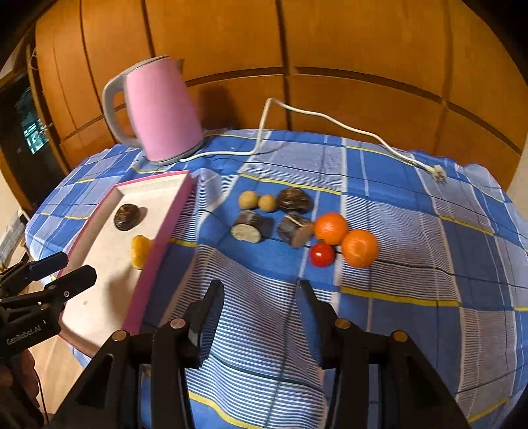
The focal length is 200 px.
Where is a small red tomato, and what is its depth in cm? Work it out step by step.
Location: (321, 253)
Edge pixels: (322, 242), (322, 267)
Size in pixels = 267 − 242 = 25 px
Actual size ≈ 2.6 cm
Depth = focal length × actual size / size in pixels = 200 × 2.6 / 25 = 20.8 cm
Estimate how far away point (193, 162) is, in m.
0.38
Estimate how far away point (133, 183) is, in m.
0.33
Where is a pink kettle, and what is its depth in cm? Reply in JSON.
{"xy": [162, 115], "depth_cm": 32.7}
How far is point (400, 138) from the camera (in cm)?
37.2
